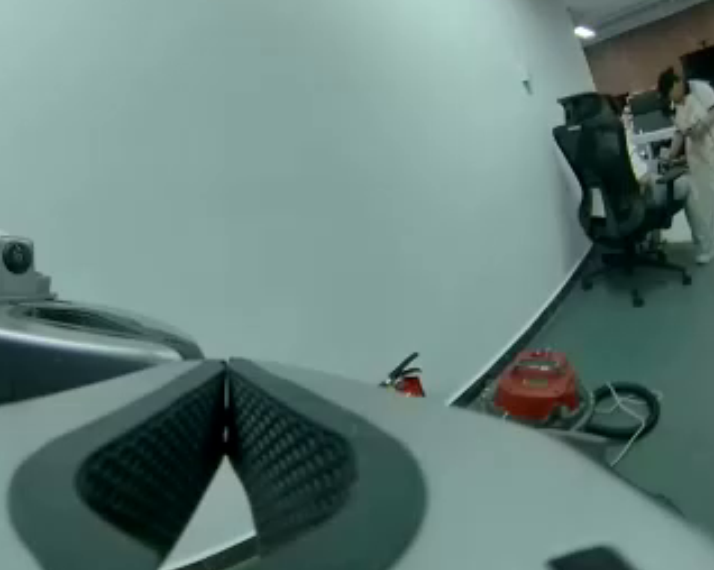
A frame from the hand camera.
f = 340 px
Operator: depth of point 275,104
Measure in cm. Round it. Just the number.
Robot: 83
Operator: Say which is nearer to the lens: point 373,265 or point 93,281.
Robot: point 93,281
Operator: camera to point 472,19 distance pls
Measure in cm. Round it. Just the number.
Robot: 149
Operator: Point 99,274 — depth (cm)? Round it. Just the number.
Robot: 61
